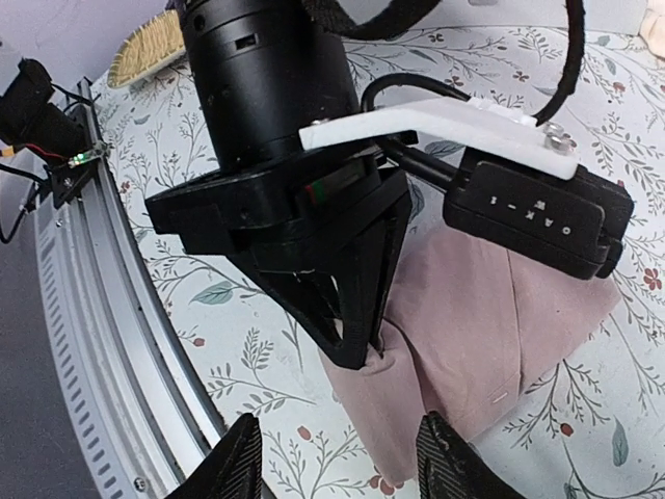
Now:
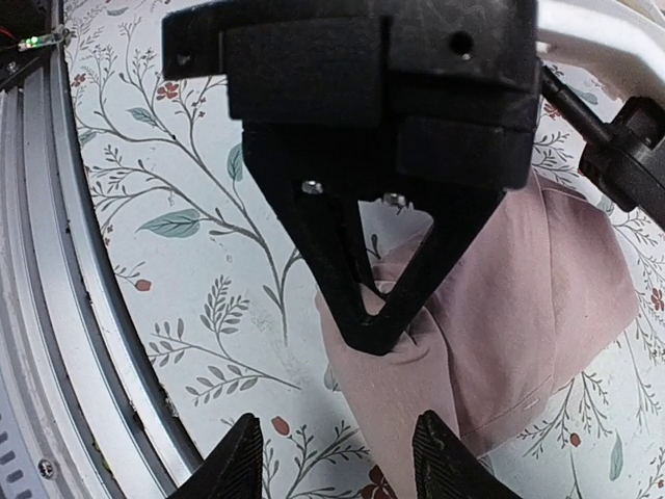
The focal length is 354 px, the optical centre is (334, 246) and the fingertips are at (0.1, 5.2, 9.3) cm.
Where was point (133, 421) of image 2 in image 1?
[202, 442]
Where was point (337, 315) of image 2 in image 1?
[320, 344]
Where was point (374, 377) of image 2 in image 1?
[354, 387]
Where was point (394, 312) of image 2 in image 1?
[349, 337]
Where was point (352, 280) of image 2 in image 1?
[324, 317]
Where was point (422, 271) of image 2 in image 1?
[347, 308]
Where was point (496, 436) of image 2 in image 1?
[468, 428]
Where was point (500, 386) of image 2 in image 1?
[469, 385]
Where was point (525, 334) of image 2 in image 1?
[488, 338]
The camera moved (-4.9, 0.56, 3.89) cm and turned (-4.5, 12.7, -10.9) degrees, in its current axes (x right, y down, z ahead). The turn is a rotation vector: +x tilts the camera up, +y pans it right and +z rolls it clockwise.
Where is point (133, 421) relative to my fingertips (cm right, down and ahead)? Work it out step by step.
Match in image 1: (202, 442)
Lens distortion: significant, but it mostly cancels in the depth
Corrected for the turn = (202, 442) rotated by (4.5, -12.7, 10.9) degrees = (74, 391)
Disparity in x = 74 − 133 = -59 px
Pixels from centre = 74 − 334 = -260 px
Depth = (focal length × move right − pixels from centre × move ahead) ÷ disparity = (354 × (-4.9) − (-260) × 3.89) ÷ (-59) = (-1734.6 − (-1011.4)) ÷ (-59) = -723.2 ÷ (-59) = 12.3 cm
Right of the camera ≈ -8.7 cm
Down from the camera ≈ 7.6 cm
Offset = (right, down, depth) − fingertips = (-8.7, 7.6, 12.3) − (0.1, 5.2, 9.3) = (-8.8, 2.4, 3.0) cm
Between the fingers? no
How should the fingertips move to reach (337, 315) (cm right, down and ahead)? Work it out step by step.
Match in image 1: (320, 344)
Lens distortion: small
Corrected for the turn = (320, 344) rotated by (4.5, -12.7, 10.9) degrees = (224, 306)
Disparity in x = 224 − 337 = -113 px
Pixels from centre = 224 − 334 = -110 px
Depth = (focal length × move right − pixels from centre × move ahead) ÷ disparity = (354 × (-4.9) − (-110) × 3.89) ÷ (-113) = (-1734.6 − (-427.9)) ÷ (-113) = -1306.7 ÷ (-113) = 11.6 cm
Right of the camera = (x − centre x) × depth ÷ focal length = (337 − 334) × 11.6 ÷ 354 = 0.1 cm
Down from the camera = (y − centre y) × depth ÷ focal length = (315 − 246) × 11.6 ÷ 354 = 2.3 cm
Offset = (right, down, depth) − fingertips = (0.1, 2.3, 11.6) − (0.1, 5.2, 9.3) = (0.0, -2.9, 2.3) cm
Between the fingers? no
